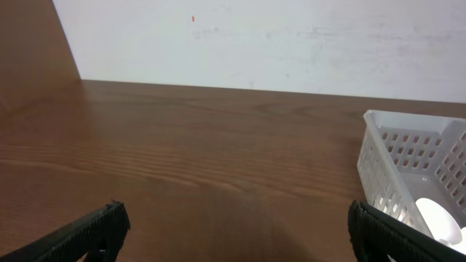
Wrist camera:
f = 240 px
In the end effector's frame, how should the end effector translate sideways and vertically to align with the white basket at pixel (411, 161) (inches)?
10.1 to the right; 4.6 down
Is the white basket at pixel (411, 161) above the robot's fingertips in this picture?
yes
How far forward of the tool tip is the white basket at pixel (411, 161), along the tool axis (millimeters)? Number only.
216
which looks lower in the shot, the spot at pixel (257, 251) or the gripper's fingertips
the spot at pixel (257, 251)
